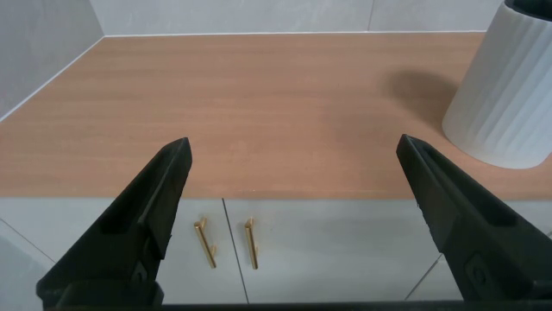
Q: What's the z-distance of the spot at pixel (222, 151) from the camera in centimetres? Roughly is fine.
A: 45
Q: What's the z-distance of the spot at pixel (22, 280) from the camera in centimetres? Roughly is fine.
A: 56
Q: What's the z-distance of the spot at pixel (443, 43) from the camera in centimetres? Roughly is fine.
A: 77
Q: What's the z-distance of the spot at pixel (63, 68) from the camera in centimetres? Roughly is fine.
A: 68
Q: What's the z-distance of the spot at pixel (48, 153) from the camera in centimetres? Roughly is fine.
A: 46
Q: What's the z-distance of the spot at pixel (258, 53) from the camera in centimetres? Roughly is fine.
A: 72
